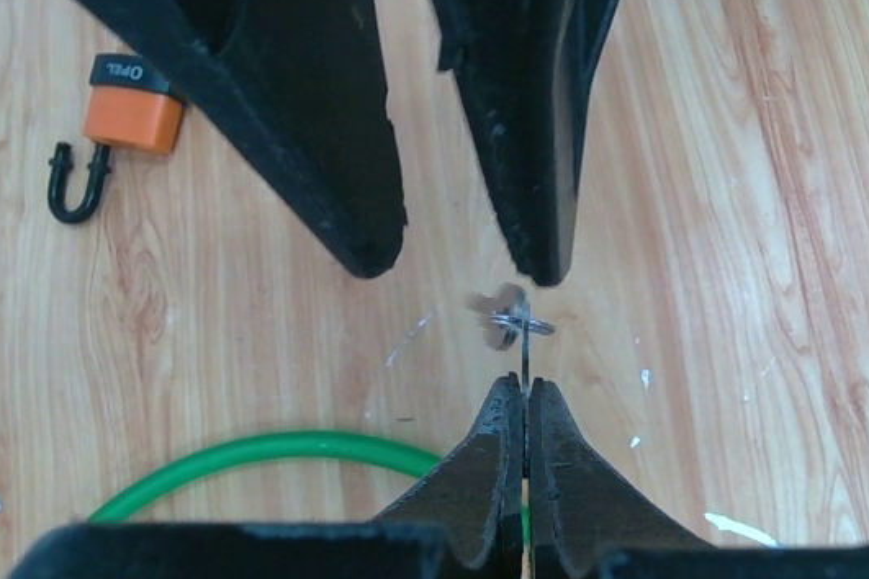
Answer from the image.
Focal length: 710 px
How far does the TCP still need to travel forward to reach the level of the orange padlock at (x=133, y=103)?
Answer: Approx. 8.1 inches.
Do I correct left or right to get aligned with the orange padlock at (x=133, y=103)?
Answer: Left.
